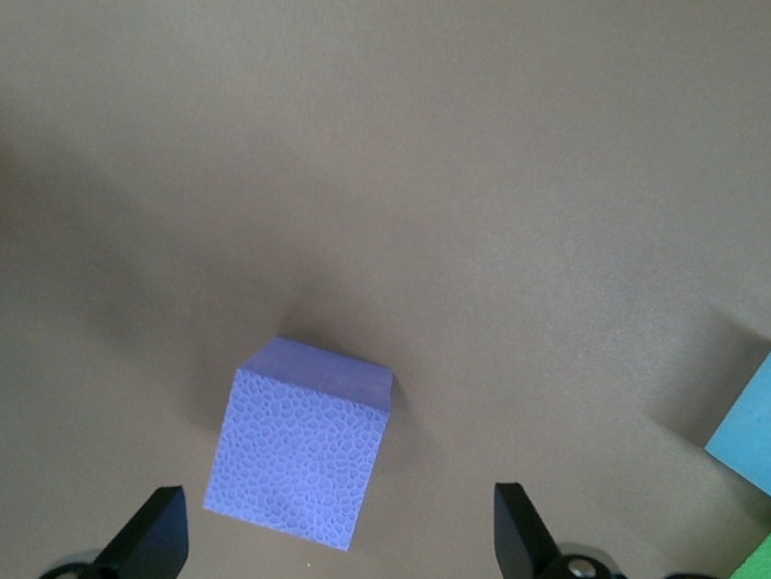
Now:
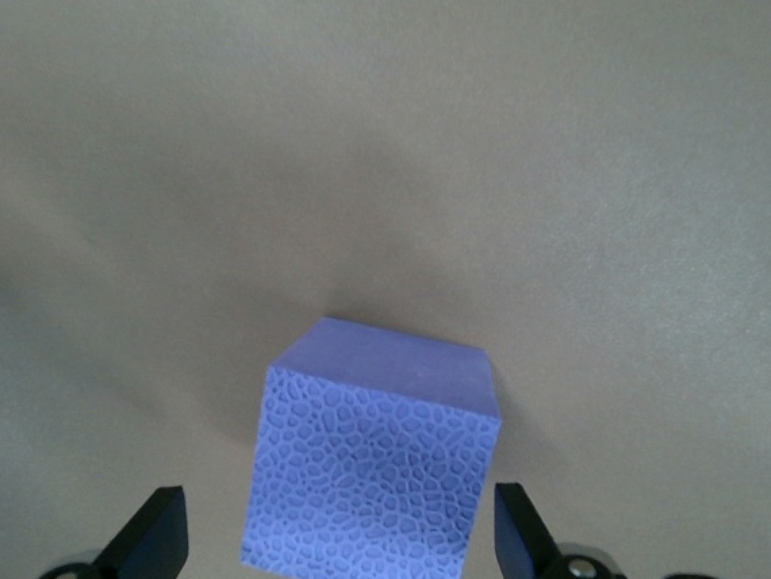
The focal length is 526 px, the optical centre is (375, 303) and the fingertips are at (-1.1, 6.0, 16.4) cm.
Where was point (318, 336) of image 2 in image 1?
[271, 350]
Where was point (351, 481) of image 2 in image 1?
[287, 450]
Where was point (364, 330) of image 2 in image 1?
[305, 349]
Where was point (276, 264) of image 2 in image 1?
[243, 295]
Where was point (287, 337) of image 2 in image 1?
[247, 349]
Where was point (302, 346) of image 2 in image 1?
[260, 357]
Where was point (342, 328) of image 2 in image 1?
[289, 346]
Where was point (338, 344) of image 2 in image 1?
[286, 357]
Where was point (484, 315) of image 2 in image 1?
[393, 344]
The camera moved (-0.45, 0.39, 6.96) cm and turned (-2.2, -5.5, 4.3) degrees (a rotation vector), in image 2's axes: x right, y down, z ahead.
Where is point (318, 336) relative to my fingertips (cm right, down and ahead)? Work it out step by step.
Same point in image 1: (271, 350)
Lens distortion: small
Corrected for the turn = (271, 350) rotated by (2.2, 5.5, -4.3) degrees = (326, 335)
Parallax in x = 326 - 318 = 8 px, too small to triangulate
Depth ≈ 16.6 cm
Right of the camera = (x - centre x) × depth / focal length = (318 - 375) × 16.6 / 526 = -1.8 cm
Down from the camera = (y - centre y) × depth / focal length = (336 - 303) × 16.6 / 526 = 1.0 cm
Offset = (right, down, depth) - fingertips = (-1.8, 1.0, 16.6) - (-1.1, 6.0, 16.4) = (-0.7, -5.0, 0.2) cm
Is that point where the fingertips would close? no
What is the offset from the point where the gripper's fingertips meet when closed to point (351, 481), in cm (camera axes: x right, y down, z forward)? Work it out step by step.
Same point in image 1: (287, 450)
Lens distortion: small
Corrected for the turn = (287, 450) rotated by (2.2, 5.5, -4.3) degrees = (349, 431)
Parallax in y = 431 - 481 = -50 px
Pixels from centre = 431 - 303 = 128 px
Depth = (focal length × move down - pixels from centre × move ahead) / parallax = (526 × 0.39 - 128 × 6.96) / (-50) = (205.14 - 890.88) / (-50) = -685.74 / (-50) = 13.7 cm
Right of the camera = (x - centre x) × depth / focal length = (351 - 375) × 13.7 / 526 = -0.6 cm
Down from the camera = (y - centre y) × depth / focal length = (481 - 303) × 13.7 / 526 = 4.6 cm
Offset = (right, down, depth) - fingertips = (-0.6, 4.6, 13.7) - (-1.1, 6.0, 16.4) = (0.5, -1.4, -2.7) cm
Is that point where the fingertips would close? maybe
